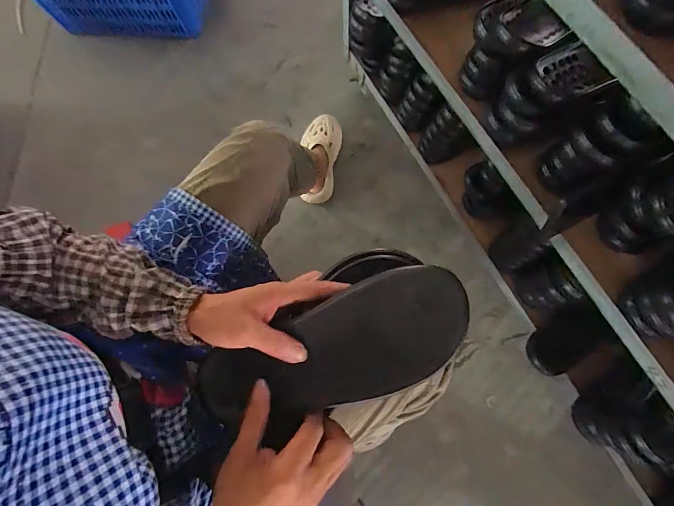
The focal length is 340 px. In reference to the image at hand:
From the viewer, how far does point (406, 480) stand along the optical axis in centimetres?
77.4

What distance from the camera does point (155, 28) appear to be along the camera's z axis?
1.17 meters

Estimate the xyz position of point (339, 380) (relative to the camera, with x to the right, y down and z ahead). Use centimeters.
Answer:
(0.3, 12.6, 33.2)

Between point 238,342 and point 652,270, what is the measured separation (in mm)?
568

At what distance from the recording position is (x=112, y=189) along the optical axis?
1.24 metres

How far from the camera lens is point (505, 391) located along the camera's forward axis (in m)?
0.82

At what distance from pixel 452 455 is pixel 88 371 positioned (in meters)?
0.79

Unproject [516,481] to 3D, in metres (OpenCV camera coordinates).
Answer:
(0.411, 0.523, 0.768)

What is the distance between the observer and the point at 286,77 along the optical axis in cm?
115.0

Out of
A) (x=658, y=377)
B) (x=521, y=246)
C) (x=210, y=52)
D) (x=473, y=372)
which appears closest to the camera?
(x=658, y=377)

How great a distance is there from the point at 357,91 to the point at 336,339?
946mm

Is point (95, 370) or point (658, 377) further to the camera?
point (658, 377)

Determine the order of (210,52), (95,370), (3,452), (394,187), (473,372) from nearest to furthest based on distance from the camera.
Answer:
1. (3,452)
2. (95,370)
3. (473,372)
4. (394,187)
5. (210,52)

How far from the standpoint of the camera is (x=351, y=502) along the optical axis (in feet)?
2.51

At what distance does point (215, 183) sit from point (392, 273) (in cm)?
29.6

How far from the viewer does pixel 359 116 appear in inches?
43.38

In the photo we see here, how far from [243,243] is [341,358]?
0.26 m

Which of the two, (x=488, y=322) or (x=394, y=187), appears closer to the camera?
(x=488, y=322)

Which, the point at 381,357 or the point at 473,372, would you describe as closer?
the point at 381,357

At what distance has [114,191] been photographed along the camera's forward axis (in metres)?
1.24

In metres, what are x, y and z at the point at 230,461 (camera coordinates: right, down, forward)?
(-0.094, 0.185, 0.297)

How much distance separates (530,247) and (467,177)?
8.32 inches

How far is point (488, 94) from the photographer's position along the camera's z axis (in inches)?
20.89
